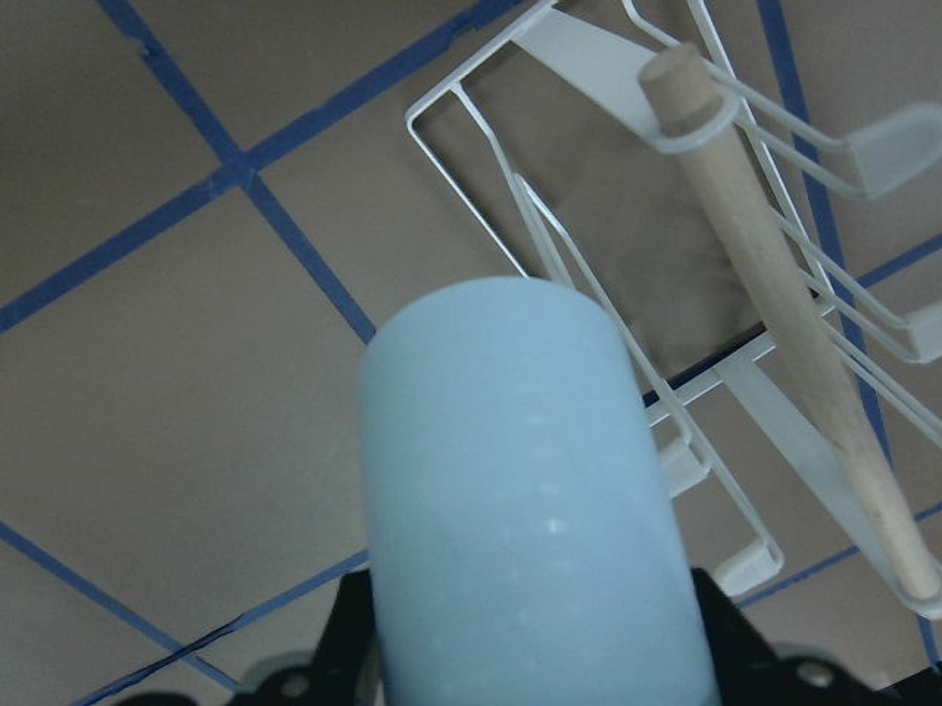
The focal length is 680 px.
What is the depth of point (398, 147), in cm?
30.7
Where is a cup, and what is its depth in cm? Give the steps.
Position in the image: (515, 443)
Endpoints: (366, 518), (666, 484)
Size in the image = √((666 - 366)² + (518 - 484)²) = 302 px
Actual size ≈ 6.5 cm
Depth = focal length · actual size / size in the image = 680 · 6.5 / 302 = 14.6 cm
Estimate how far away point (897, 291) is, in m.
0.399
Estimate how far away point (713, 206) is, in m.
0.158
